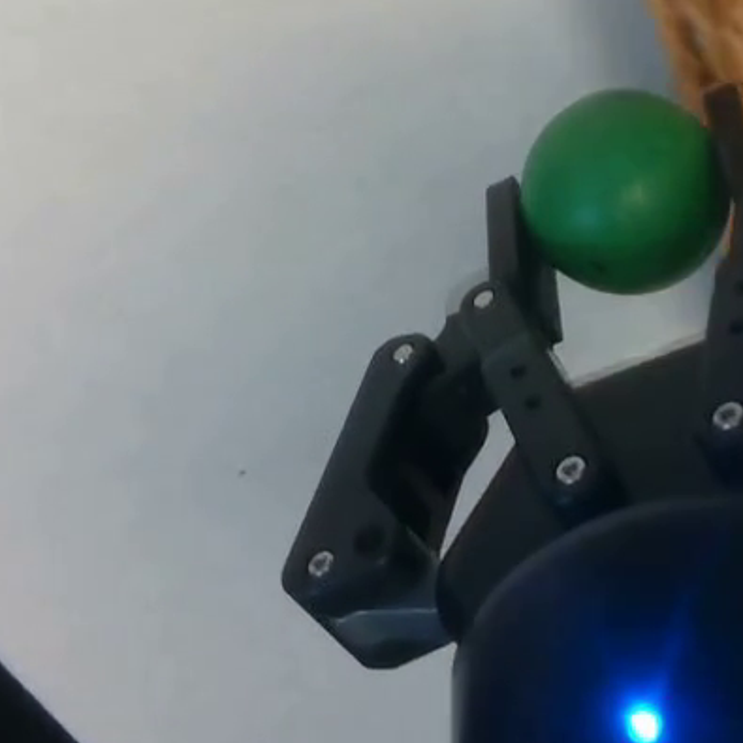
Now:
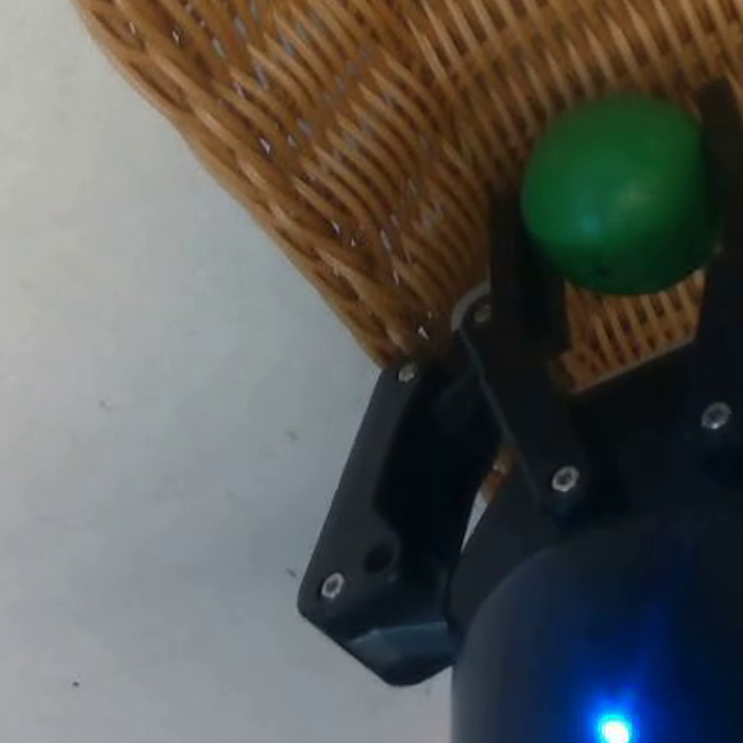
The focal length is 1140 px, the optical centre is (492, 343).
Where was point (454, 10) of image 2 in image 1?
out of view
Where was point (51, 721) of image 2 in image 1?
[208, 509]
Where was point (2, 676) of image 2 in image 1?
[177, 454]
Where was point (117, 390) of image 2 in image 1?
[374, 167]
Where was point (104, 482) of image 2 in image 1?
[333, 262]
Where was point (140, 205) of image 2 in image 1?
out of view
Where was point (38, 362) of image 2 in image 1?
[311, 128]
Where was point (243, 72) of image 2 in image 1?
out of view
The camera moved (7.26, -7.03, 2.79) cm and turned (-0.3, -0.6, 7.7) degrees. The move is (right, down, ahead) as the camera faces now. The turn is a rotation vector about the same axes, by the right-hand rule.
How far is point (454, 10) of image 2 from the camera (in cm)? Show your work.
Same point in image 1: out of view, so can't triangulate
Depth ≈ 26.0 cm
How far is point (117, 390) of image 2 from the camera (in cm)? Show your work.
Same point in image 1: (374, 167)
Lens distortion: small
With the camera's turn undone = (374, 167) rotated by (0.3, 0.6, -7.7) degrees = (363, 178)
Disparity in x = 363 - 117 = 246 px
Pixels from centre = 363 - 492 = -129 px
Depth = (focal length * move right - pixels from centre * move ahead) / disparity = (1140 * 7.26 - (-129) * 2.79) / 246 = (8276.4 - (-359.91)) / 246 = 8636.31 / 246 = 35.1 cm
